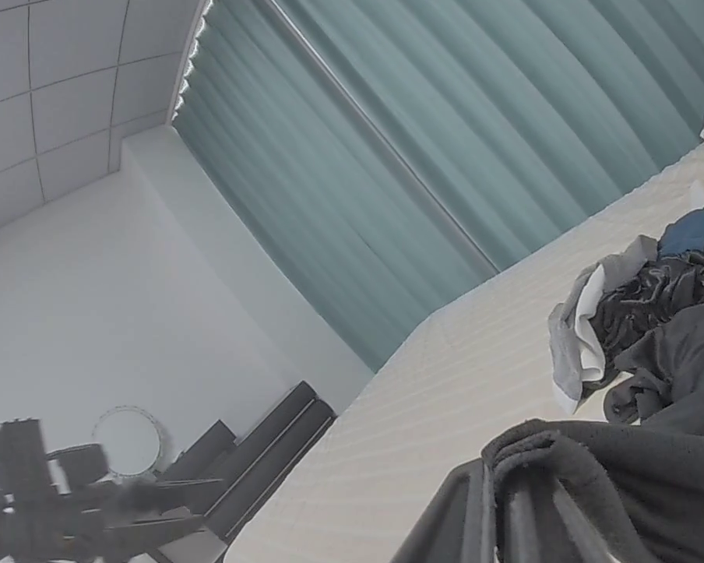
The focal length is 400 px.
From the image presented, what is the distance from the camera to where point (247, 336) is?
330.5cm

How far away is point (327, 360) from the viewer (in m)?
3.251

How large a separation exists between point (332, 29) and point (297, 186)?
3.493 ft

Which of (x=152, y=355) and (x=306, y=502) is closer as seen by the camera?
(x=306, y=502)

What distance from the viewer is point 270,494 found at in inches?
104.91

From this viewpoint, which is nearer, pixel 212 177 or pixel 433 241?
pixel 433 241

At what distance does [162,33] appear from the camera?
249.1cm

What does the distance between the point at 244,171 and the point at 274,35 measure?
3.530 feet

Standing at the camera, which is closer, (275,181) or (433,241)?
(433,241)

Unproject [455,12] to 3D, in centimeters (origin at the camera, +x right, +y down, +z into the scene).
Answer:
(38.3, -117.6, 151.7)

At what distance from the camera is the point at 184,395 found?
3097 millimetres

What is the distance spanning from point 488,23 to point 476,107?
38.5 cm

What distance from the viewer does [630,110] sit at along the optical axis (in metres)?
1.253

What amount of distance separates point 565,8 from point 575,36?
0.409 feet

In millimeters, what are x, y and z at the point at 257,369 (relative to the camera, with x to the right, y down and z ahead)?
(-782, 706, 3375)

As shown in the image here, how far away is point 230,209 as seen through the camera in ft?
11.145

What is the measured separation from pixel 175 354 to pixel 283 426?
1.007m

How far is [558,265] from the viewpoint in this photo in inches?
44.12

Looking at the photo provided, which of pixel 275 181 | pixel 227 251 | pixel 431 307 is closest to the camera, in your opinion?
pixel 431 307

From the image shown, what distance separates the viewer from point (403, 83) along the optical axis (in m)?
1.869

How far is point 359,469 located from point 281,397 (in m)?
2.442

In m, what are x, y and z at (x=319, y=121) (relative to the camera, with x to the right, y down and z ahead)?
(-0.222, -0.927, 2.336)

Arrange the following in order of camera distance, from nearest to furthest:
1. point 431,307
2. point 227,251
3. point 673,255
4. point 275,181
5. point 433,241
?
1. point 673,255
2. point 433,241
3. point 431,307
4. point 275,181
5. point 227,251
